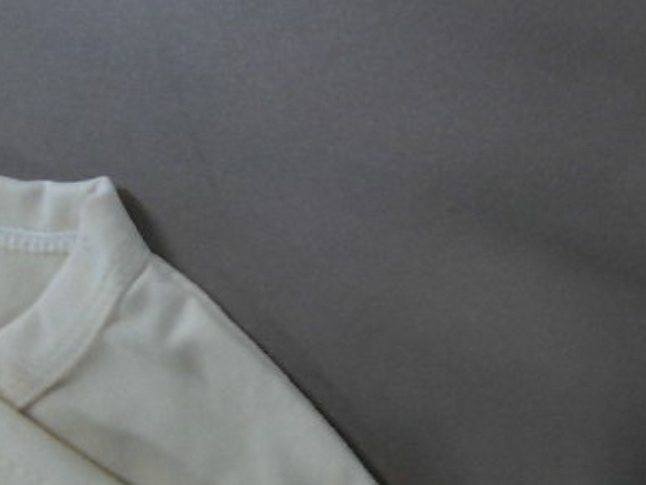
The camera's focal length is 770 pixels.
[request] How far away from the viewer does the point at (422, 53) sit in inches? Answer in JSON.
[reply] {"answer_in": 6.2}
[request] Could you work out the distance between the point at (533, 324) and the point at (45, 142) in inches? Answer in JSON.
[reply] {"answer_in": 4.6}
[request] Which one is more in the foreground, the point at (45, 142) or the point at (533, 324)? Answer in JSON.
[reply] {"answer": "point at (533, 324)"}
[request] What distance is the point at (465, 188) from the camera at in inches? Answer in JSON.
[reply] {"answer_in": 6.1}
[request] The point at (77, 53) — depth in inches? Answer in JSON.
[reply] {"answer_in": 7.0}
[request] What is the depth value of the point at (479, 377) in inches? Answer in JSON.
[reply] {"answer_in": 6.1}
